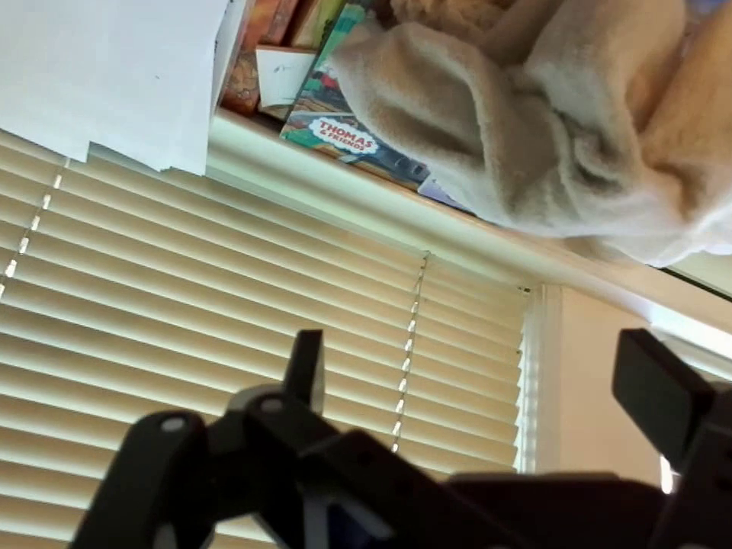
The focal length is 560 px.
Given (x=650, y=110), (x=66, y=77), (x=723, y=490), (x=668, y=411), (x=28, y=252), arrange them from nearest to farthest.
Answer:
1. (x=723, y=490)
2. (x=668, y=411)
3. (x=650, y=110)
4. (x=66, y=77)
5. (x=28, y=252)

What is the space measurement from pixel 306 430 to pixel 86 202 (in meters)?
0.381

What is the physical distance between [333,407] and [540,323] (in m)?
0.239

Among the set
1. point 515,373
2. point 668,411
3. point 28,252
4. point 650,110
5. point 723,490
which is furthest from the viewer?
point 515,373

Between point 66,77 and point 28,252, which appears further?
point 28,252

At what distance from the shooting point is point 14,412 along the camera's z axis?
1.202 feet

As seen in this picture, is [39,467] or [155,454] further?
[39,467]

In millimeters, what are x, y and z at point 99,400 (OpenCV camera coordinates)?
(-185, 88, 388)

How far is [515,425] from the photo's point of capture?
529mm

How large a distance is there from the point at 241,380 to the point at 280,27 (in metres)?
0.256

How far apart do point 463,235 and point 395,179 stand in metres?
0.089

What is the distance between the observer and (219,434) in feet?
0.368

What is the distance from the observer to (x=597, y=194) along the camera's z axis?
23.5 cm

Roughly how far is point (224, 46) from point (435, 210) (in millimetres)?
230

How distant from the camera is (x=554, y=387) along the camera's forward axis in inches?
21.06

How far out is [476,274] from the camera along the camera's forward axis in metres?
0.562

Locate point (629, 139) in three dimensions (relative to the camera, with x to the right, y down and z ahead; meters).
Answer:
(0.108, -0.055, 0.230)

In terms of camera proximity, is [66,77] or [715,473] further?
[66,77]

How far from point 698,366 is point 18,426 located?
0.685m

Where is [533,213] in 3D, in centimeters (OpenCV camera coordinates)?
(7.7, -2.8, 25.6)

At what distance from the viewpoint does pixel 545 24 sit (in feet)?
0.873

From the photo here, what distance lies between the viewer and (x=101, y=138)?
398mm

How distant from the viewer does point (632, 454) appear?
545mm
